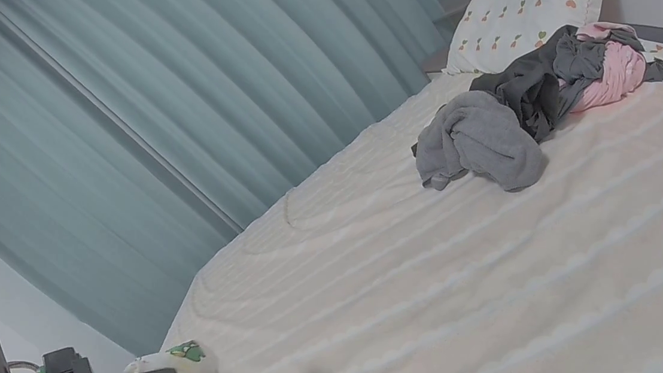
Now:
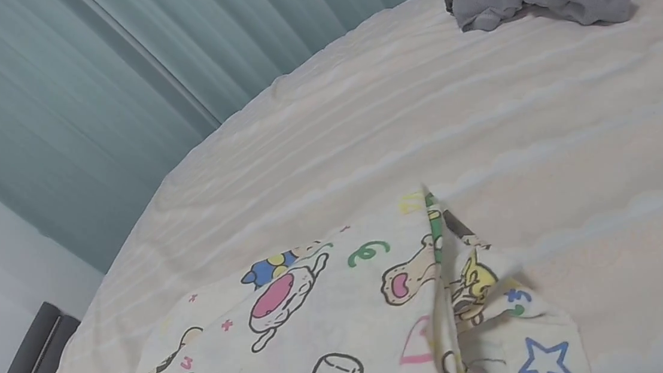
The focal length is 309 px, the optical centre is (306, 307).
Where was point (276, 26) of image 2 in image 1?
[281, 141]
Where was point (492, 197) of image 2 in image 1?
[415, 362]
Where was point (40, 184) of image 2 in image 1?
[79, 277]
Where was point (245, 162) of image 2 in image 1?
[272, 292]
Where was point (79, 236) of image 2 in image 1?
[115, 322]
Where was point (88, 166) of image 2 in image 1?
[124, 263]
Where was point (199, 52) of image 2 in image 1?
[218, 167]
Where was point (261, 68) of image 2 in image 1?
[272, 178]
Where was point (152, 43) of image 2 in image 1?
[177, 159]
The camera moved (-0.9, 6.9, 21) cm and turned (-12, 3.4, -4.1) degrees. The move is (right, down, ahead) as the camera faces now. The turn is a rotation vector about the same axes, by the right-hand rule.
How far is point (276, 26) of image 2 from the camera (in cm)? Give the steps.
Same point in image 1: (281, 141)
Lens distortion: too large to triangulate
Estimated depth ≈ 106.7 cm
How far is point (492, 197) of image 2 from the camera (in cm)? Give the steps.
Same point in image 1: (415, 362)
Lens distortion: too large to triangulate
Estimated depth ≈ 17.6 cm
